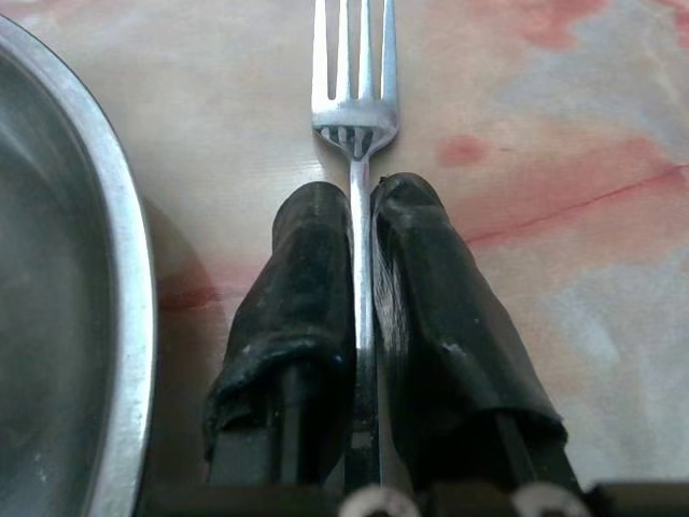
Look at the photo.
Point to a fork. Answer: [356, 115]
